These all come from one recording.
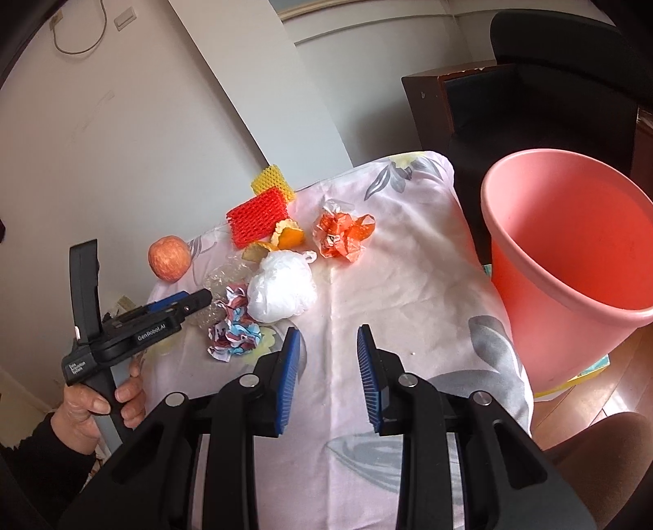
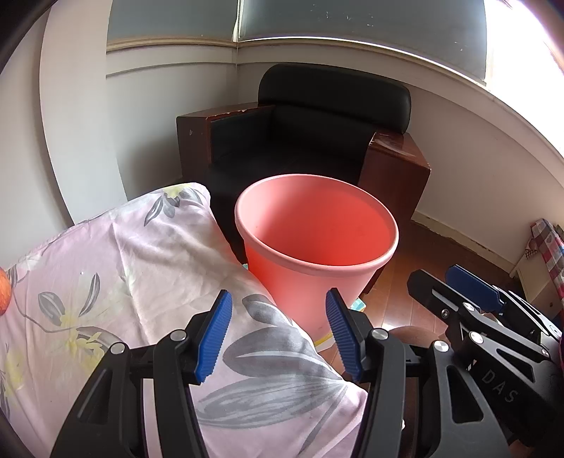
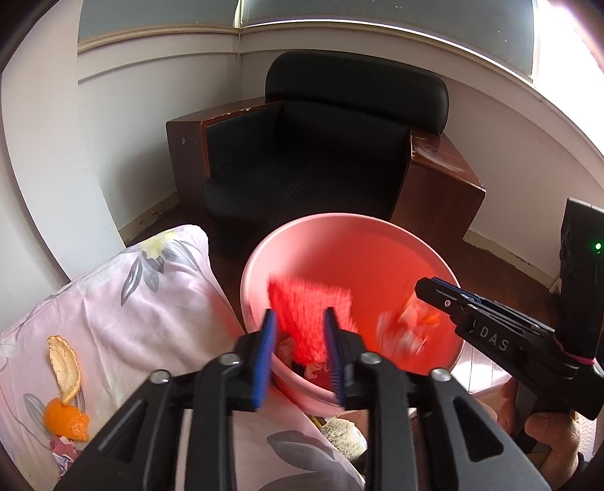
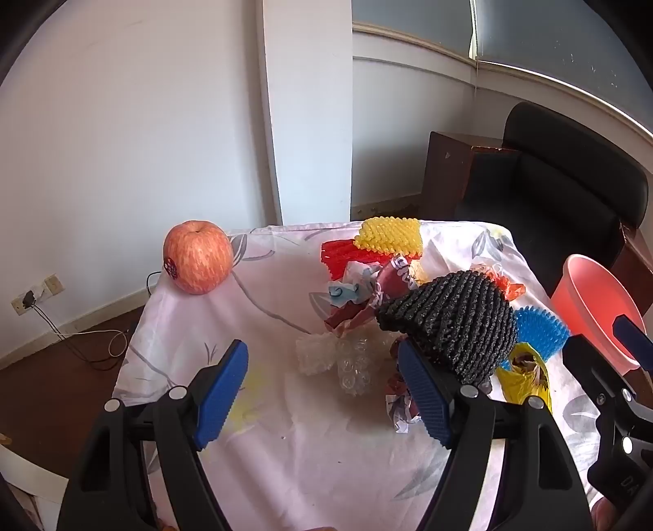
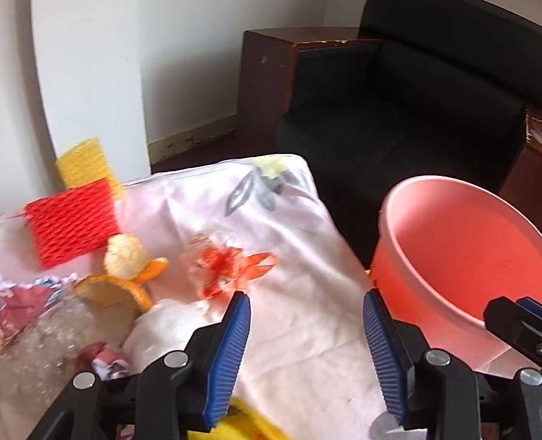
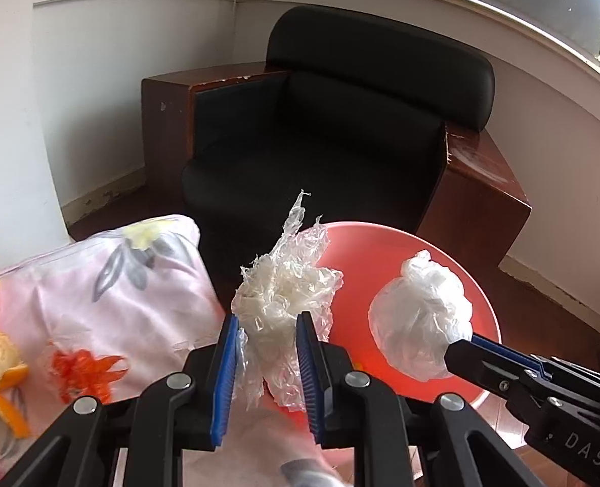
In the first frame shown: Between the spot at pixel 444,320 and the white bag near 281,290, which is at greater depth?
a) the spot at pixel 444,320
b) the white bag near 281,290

b

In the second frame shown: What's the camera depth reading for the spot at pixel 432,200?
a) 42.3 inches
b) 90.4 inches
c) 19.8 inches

a

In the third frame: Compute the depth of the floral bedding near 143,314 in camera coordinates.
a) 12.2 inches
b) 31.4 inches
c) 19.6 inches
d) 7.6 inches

d

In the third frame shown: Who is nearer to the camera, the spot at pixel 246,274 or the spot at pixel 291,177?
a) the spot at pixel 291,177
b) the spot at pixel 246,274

b

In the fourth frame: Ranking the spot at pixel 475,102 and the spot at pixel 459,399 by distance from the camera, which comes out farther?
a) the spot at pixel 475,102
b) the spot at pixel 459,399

a

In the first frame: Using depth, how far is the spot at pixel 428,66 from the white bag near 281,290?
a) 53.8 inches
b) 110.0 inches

a

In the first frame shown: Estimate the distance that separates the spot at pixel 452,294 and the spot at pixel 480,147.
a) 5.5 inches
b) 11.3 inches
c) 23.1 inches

c

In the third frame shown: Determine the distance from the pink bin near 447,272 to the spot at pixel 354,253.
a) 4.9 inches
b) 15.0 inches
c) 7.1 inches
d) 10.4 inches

a

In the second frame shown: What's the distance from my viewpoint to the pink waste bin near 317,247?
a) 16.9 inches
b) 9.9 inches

a

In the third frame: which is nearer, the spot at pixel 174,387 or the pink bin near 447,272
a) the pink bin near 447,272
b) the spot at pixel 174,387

b

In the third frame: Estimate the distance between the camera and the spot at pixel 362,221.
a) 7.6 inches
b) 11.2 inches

b

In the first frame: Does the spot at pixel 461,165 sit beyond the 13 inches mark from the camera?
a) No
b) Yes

b

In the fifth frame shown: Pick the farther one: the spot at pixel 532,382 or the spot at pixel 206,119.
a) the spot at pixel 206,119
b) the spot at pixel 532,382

a

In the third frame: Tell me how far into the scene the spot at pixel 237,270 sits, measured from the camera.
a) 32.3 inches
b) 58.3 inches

a

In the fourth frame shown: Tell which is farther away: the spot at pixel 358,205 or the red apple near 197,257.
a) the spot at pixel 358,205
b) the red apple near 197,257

a

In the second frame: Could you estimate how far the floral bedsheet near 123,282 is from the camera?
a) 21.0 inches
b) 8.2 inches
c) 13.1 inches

b

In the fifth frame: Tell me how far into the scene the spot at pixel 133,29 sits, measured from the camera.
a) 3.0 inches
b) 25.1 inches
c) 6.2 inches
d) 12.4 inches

b

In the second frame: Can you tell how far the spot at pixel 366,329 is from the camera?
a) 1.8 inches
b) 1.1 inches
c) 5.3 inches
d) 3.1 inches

d

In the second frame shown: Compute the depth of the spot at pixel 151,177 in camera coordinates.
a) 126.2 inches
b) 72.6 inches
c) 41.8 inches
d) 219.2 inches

c

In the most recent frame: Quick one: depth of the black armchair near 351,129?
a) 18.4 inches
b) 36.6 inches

b

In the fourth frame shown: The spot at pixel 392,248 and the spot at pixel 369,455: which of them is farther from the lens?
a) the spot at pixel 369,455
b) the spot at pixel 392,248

b

